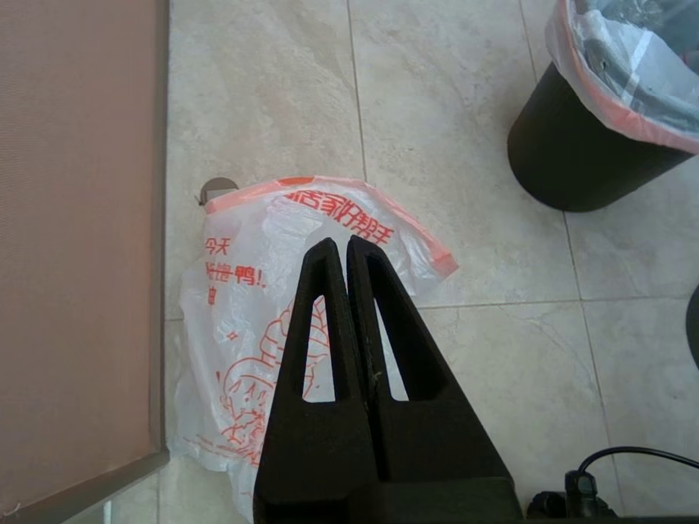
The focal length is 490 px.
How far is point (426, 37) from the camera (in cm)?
82.3
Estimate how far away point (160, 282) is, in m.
0.633
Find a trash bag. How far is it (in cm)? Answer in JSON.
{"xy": [274, 218], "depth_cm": 50.0}
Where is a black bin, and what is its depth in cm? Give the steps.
Location: (580, 163)
Edge pixels: (519, 116), (635, 189)
Size in the image = √((635 - 519)² + (189 - 116)²) = 137 px
Real size ≈ 18.6 cm
Depth = focal length · real size / size in the image = 490 · 18.6 / 137 = 66.5 cm
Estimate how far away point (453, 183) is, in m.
0.755
